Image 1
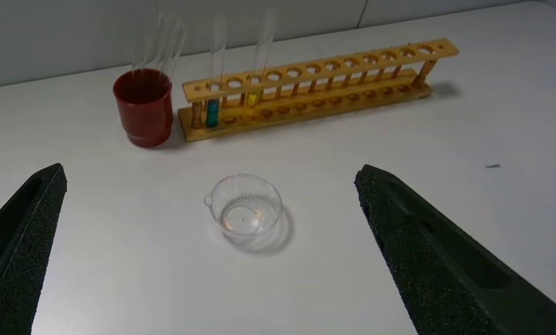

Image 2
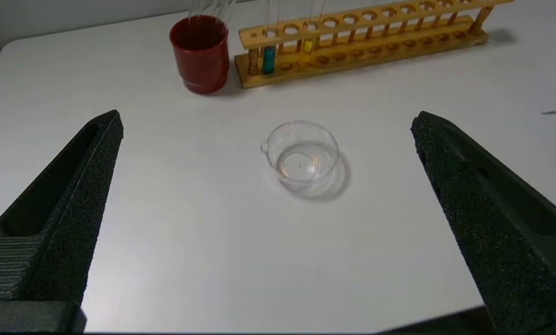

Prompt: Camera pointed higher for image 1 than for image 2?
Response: yes

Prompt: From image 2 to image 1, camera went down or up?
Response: up

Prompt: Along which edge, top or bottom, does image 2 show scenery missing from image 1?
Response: bottom

